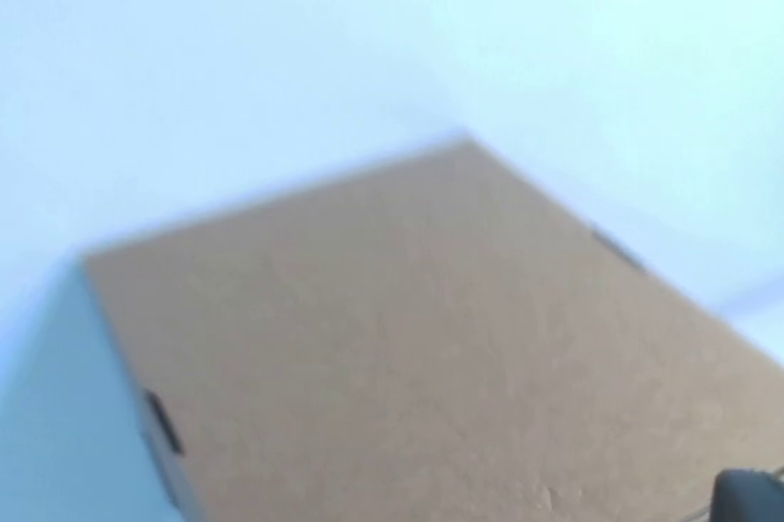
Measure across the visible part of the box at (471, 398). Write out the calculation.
Real span ≈ 29.2 cm
Endpoints: (184, 507), (700, 312)
Span in pixels = √((700 - 184)² + (507 - 312)²) = 552 px
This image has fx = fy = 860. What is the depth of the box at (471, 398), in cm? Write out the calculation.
Distance = focal length · real span / span in pixels = 860 · 29.2 / 552 = 45.5 cm
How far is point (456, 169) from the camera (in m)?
0.617
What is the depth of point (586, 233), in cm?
54.7
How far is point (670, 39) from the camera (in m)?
0.699
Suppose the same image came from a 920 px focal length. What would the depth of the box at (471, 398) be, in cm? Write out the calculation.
Distance = focal length · real span / span in pixels = 920 · 29.2 / 552 = 48.7 cm
